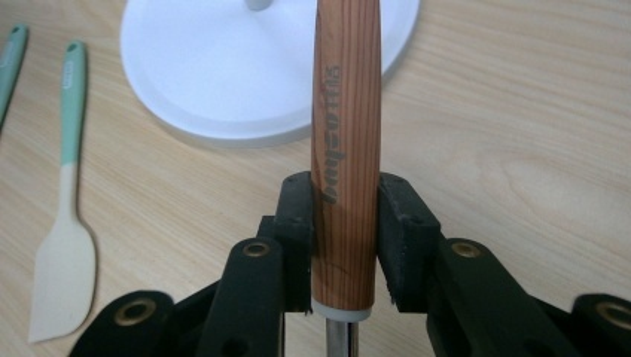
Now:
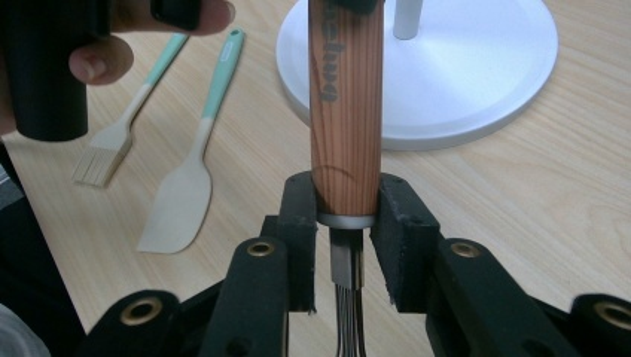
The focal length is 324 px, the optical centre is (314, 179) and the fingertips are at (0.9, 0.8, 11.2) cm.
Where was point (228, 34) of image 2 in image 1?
[65, 51]
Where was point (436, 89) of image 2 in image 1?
[306, 64]
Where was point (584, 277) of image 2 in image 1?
[482, 231]
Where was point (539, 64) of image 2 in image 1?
[404, 5]
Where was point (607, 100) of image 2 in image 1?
[480, 27]
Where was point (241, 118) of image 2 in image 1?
[108, 151]
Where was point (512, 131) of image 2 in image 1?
[394, 89]
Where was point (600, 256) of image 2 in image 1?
[494, 204]
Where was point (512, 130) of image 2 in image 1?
[393, 87]
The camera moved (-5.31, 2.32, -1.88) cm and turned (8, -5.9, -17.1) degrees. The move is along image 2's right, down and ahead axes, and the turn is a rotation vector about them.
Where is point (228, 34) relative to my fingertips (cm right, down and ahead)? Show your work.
Same point in image 1: (65, 51)
Lens distortion: small
Corrected for the turn = (65, 51) rotated by (-8, 5.9, 17.1) degrees = (161, 52)
Shift in x = 161 - 228 = -67 px
Pixels from centre = 161 - 314 = -153 px
Depth = (focal length · move right - pixels from centre · move ahead) / shift = (324 · (-5.31) - (-153) · (-1.88)) / (-67) = (-1720.44 - 287.64) / (-67) = -2008.08 / (-67) = 30.0 cm
Right of the camera = (x - centre x) · depth / focal length = (228 - 314) · 30.0 / 324 = -8.0 cm
Down from the camera = (y - centre y) · depth / focal length = (34 - 179) · 30.0 / 324 = -13.4 cm
From the fingertips = (right, down, depth) - fingertips = (-8.0, -13.4, 30.0) - (0.9, 0.8, 11.2) = (-8.9, -14.2, 18.8) cm
Is that point where the fingertips would close? no
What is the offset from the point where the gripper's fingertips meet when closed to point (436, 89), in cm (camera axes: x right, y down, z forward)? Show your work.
Same point in image 1: (306, 64)
Lens distortion: small
Corrected for the turn = (306, 64) rotated by (-8, 5.9, 17.1) degrees = (365, 119)
Shift in x = 365 - 436 = -71 px
Pixels from centre = 365 - 314 = 51 px
Depth = (focal length · move right - pixels from centre · move ahead) / shift = (324 · (-5.31) - 51 · (-1.88)) / (-71) = (-1720.44 - (-95.88)) / (-71) = -1624.56 / (-71) = 22.9 cm
Right of the camera = (x - centre x) · depth / focal length = (436 - 314) · 22.9 / 324 = 8.6 cm
Down from the camera = (y - centre y) · depth / focal length = (89 - 179) · 22.9 / 324 = -6.4 cm
From the fingertips = (right, down, depth) - fingertips = (8.6, -6.4, 22.9) - (0.9, 0.8, 11.2) = (7.7, -7.2, 11.7) cm
Is that point where the fingertips would close? no
